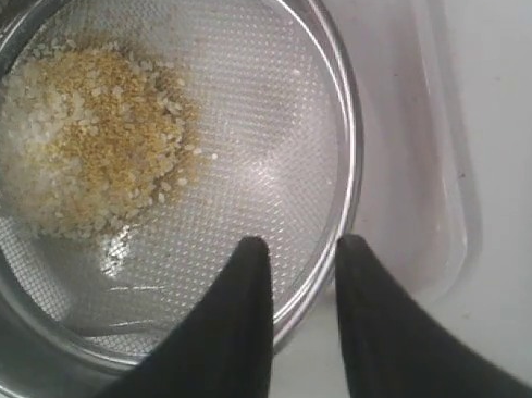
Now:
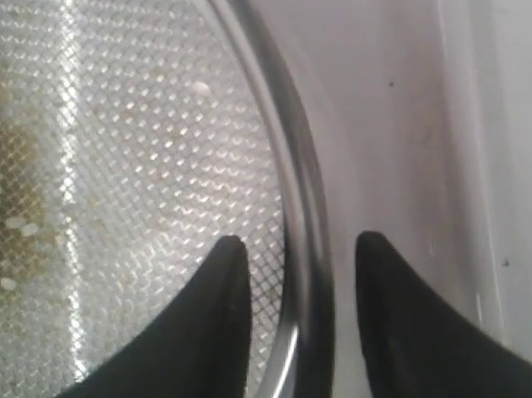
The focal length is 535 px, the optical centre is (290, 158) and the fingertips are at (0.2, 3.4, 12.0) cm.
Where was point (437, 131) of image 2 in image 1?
[420, 97]
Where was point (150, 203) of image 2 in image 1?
[261, 138]
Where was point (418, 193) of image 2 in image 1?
[410, 129]
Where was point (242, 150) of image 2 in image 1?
[318, 105]
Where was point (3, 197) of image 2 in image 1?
[183, 134]
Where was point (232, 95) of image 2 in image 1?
[314, 77]
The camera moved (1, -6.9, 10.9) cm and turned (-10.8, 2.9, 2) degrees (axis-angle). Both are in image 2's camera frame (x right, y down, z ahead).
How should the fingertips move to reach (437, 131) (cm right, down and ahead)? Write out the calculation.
Match in image 1: (420, 97)
Lens distortion: small
With the camera's turn undone = (420, 97) rotated by (10.8, -2.9, -2) degrees = (392, -12)
Shift in y = -12 − 131 = -143 px
Pixels from centre = -12 − 158 = -170 px
Depth = (focal length × move down − pixels from centre × move ahead) / shift = (535 × (-6.9) − (-170) × 10.9) / (-143) = (-3691.5 − (-1853)) / (-143) = -1838.5 / (-143) = 12.9 cm
Right of the camera = (x − centre x) × depth / focal length = (437 − 290) × 12.9 / 535 = 3.5 cm
Down from the camera = (y − centre y) × depth / focal length = (131 − 158) × 12.9 / 535 = -0.7 cm
From the fingertips = (right, down, depth) − fingertips = (3.5, -0.7, 12.9) − (0.2, 3.4, 12.0) = (3.3, -4.1, 0.9) cm
If I closed now, would that point be between the fingertips? no
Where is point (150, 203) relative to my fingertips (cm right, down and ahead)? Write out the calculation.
Match in image 1: (261, 138)
Lens distortion: small
With the camera's turn undone = (261, 138) rotated by (10.8, -2.9, -2) degrees = (230, 36)
Shift in y = 36 − 203 = -167 px
Pixels from centre = 36 − 158 = -122 px
Depth = (focal length × move down − pixels from centre × move ahead) / shift = (535 × (-6.9) − (-122) × 10.9) / (-167) = (-3691.5 − (-1329.8)) / (-167) = -2361.7 / (-167) = 14.1 cm
Right of the camera = (x − centre x) × depth / focal length = (150 − 290) × 14.1 / 535 = -3.7 cm
Down from the camera = (y − centre y) × depth / focal length = (203 − 158) × 14.1 / 535 = 1.2 cm
From the fingertips = (right, down, depth) − fingertips = (-3.7, 1.2, 14.1) − (0.2, 3.4, 12.0) = (-3.9, -2.2, 2.1) cm
If I closed now, would that point be between the fingertips? no
